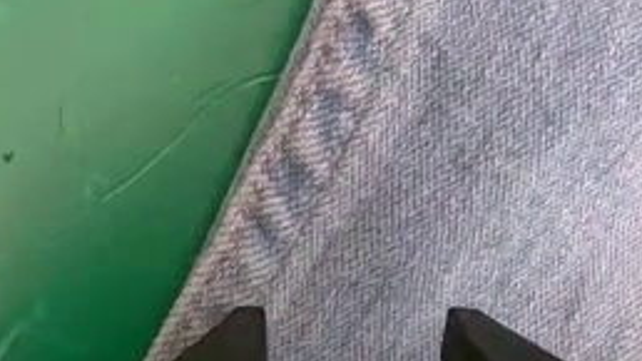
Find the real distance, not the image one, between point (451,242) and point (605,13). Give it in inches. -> The real-world distance between point (451,242) and point (605,13) is approximately 1.7 inches.
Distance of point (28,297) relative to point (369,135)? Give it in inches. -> Straight-line distance, point (369,135) to point (28,297): 2.1 inches.
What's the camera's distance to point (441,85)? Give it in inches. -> Measured from the camera, point (441,85) is 4.8 inches away.
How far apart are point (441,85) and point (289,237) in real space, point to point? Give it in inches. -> The straight-line distance between point (441,85) and point (289,237) is 1.3 inches.
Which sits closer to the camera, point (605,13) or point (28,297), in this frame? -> Of point (605,13) and point (28,297), the one in front from the camera's view is point (28,297).
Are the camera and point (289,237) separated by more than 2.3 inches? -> yes
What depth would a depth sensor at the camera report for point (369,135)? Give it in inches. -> The distance between the lens and point (369,135) is 4.7 inches.
